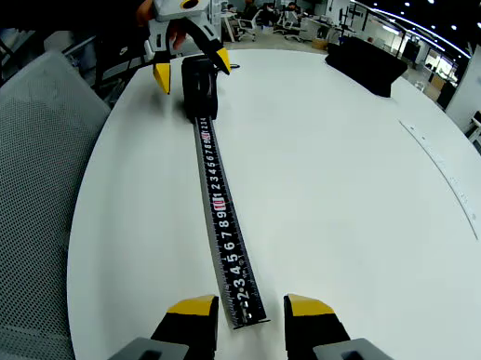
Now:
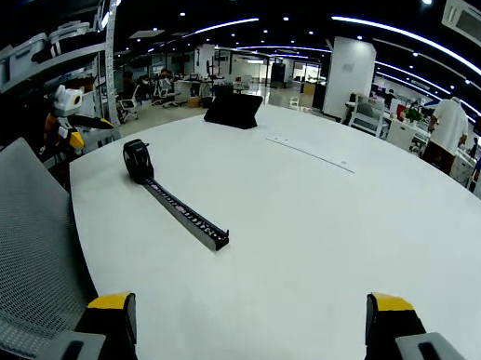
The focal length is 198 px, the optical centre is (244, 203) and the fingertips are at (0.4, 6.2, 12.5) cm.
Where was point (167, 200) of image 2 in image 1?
[205, 157]
